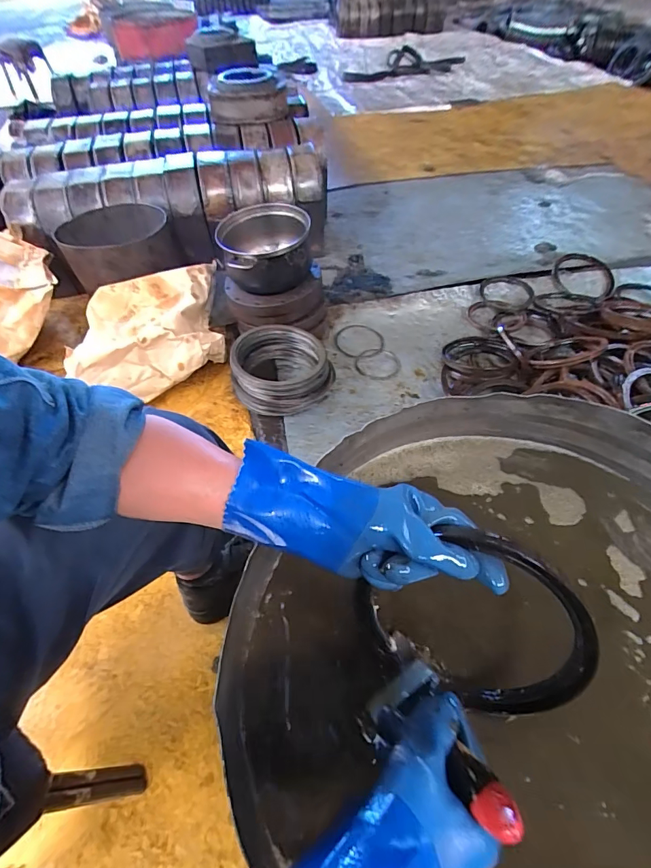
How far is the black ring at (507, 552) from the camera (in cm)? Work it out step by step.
Endpoints: (357, 583), (561, 706)
Physical size ≈ 20.4 cm
Size in pixels = √((561 - 357)² + (706 - 583)²) = 238 px
Focal length ≈ 420 px
Depth = focal length × physical size / size in pixels = 420 × 20.4 / 238 = 36.0 cm
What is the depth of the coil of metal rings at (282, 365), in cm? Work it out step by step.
Endpoints: (230, 371), (335, 371)
Physical size ≈ 24.8 cm
Size in pixels = 335 - 230 = 105 px
Depth = focal length × physical size / size in pixels = 420 × 24.8 / 105 = 99.2 cm
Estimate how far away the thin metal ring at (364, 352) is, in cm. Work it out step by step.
Endpoints: (333, 344), (385, 344)
Physical size ≈ 14.1 cm
Size in pixels = 385 - 333 = 52 px
Depth = focal length × physical size / size in pixels = 420 × 14.1 / 52 = 113.9 cm
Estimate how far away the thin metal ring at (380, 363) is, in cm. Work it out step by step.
Endpoints: (354, 364), (401, 364)
Physical size ≈ 12.4 cm
Size in pixels = 401 - 354 = 47 px
Depth = focal length × physical size / size in pixels = 420 × 12.4 / 47 = 110.8 cm
